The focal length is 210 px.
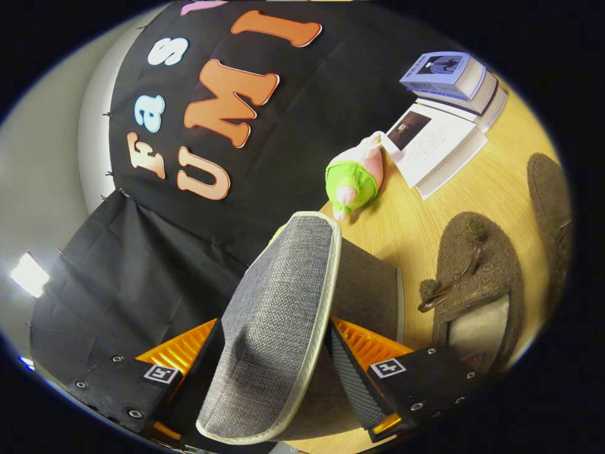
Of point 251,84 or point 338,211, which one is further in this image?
point 251,84

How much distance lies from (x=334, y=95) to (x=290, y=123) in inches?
7.42

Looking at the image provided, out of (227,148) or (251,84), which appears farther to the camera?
(227,148)

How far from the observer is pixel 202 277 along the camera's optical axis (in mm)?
1039

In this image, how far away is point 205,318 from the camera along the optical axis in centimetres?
92.5

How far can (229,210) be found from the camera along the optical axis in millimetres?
970

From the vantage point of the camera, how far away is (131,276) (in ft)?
2.778

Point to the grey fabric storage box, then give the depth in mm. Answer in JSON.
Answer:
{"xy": [367, 284], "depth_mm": 191}

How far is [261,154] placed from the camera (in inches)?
28.32

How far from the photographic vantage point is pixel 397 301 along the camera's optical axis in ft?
0.690

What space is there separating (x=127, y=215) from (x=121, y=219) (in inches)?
2.04

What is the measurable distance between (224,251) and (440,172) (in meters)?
1.175

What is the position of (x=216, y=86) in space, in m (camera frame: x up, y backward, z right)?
(0.582, -0.517, -0.273)

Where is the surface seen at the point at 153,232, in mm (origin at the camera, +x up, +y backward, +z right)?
(-29, -1045, -920)

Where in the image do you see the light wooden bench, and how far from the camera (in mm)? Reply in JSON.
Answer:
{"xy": [411, 233], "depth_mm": 283}

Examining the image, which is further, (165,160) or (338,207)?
(165,160)

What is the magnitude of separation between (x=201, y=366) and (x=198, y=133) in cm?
88.3

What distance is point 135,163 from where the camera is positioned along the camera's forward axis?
0.862 m

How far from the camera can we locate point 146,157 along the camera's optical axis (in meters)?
0.816
